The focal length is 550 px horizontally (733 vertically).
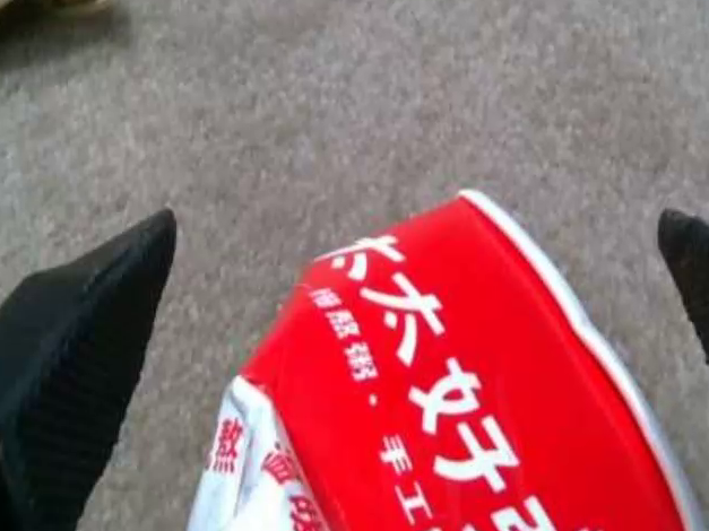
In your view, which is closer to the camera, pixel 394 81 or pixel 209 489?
pixel 209 489

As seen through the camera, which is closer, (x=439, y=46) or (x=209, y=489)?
(x=209, y=489)

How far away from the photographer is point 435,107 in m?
0.205

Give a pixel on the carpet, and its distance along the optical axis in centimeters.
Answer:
(457, 9), 22.3 centimeters

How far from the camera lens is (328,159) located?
20.1 cm

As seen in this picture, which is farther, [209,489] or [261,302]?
[261,302]

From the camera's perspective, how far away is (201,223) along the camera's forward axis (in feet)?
0.640

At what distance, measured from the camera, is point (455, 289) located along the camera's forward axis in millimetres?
157

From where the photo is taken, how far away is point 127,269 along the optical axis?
100 millimetres

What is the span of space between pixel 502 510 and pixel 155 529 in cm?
9.5

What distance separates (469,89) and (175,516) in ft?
0.485

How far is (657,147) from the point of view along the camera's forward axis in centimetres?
18.9

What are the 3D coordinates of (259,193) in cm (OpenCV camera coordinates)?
(-3.4, -1.9, 19.8)

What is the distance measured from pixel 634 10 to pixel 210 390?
0.194 metres

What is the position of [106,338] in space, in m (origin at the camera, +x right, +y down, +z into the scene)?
(-0.042, 0.009, 0.095)

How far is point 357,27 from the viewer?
224 mm

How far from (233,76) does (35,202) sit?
0.267 feet

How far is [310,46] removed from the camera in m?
0.223

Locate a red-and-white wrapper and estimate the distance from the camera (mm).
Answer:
(457, 416), 145 mm
